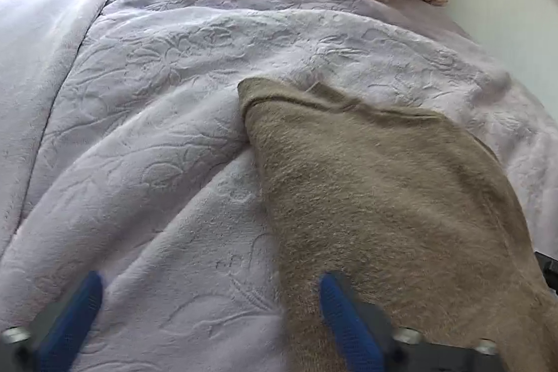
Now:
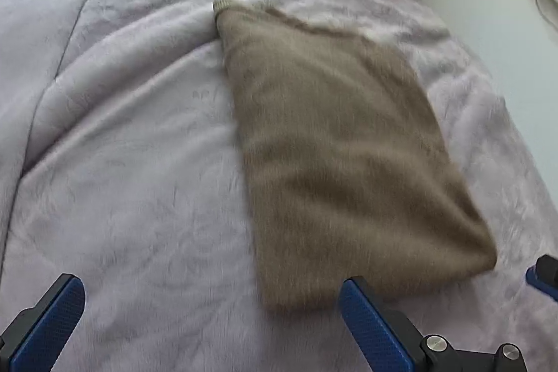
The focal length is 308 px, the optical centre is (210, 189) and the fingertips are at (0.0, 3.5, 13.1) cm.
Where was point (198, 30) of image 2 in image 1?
[218, 137]
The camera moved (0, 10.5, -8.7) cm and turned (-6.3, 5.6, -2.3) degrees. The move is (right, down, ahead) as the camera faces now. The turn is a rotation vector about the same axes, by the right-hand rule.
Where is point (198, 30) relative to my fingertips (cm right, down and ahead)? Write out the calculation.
In image 1: (218, 137)
Lens distortion: too large to triangulate
Depth by eye ≈ 28.3 cm
Right of the camera ≈ -1.2 cm
Down from the camera ≈ -16.1 cm
From the fingertips = (right, down, depth) − fingertips = (-1.2, -16.1, 28.3) − (0.0, 3.5, 13.1) = (-1.2, -19.6, 15.2) cm
Is that point where the fingertips would close? no
